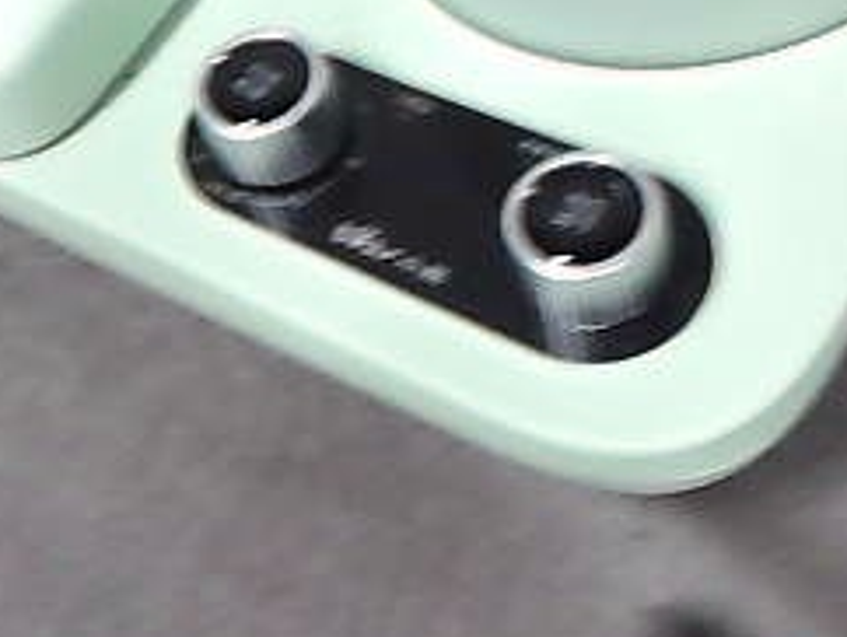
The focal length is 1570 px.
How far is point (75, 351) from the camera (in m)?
0.433
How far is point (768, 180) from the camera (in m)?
0.339
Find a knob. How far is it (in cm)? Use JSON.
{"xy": [267, 103], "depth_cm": 36.3}
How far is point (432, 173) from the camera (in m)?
0.360
